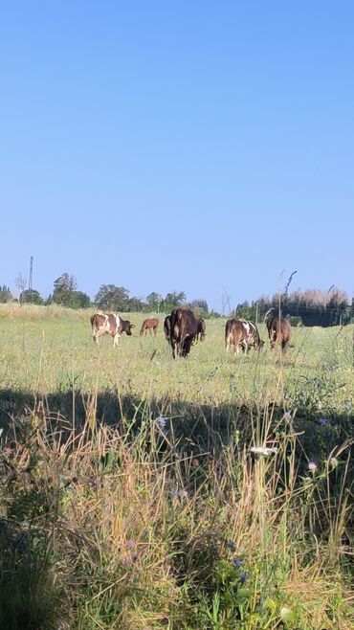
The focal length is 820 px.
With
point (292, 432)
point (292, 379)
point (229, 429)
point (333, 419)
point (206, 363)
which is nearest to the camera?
point (292, 432)

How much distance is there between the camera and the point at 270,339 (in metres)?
5.84

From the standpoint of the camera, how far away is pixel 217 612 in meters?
3.85

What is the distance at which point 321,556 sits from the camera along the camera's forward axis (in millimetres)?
4441

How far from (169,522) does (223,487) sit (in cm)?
41

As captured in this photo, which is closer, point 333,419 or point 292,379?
point 333,419

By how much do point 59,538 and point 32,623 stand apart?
0.59 meters

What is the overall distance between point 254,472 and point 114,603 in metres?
1.28

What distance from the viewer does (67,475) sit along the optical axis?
4922 mm

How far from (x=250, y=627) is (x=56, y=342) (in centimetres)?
2065

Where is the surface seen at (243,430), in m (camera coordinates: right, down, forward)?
(0.48, 0.83, 5.94)

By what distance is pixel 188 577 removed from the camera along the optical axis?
4.18 meters

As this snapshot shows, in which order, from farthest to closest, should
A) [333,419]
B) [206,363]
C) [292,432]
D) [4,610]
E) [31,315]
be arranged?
[31,315] > [206,363] > [333,419] > [292,432] > [4,610]

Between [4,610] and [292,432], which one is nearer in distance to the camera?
[4,610]

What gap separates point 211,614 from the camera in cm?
389

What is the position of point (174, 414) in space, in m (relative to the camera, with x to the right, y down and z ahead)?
(-0.02, 0.89, 7.44)

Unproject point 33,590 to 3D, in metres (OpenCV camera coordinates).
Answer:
(-0.68, 1.29, 3.88)

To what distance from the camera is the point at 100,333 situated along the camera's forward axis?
31359 millimetres

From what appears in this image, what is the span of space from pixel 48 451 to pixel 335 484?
6.24ft

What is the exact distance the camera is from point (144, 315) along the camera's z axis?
5116cm

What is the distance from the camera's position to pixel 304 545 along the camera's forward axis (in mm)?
4527

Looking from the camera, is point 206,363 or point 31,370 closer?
point 31,370

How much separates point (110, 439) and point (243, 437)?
3.67 ft
